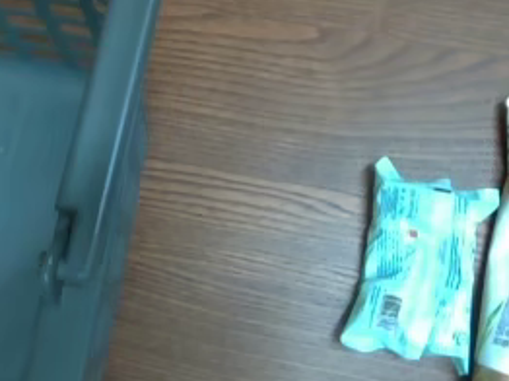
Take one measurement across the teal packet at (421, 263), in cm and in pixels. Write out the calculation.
True size ≈ 11.4 cm
Endpoints: (403, 356), (438, 181)
Apparent size = sqrt((438 - 403)^2 + (356 - 181)^2) = 178 px
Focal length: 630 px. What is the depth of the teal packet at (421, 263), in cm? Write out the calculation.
Distance from the camera = focal length * true size / apparent size = 630 * 11.4 / 178 = 40.3 cm
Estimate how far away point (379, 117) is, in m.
0.463
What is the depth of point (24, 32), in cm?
40.8
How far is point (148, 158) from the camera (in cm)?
46.6
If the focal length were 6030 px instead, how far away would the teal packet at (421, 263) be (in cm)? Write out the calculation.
Distance from the camera = focal length * true size / apparent size = 6030 * 11.4 / 178 = 386.2 cm
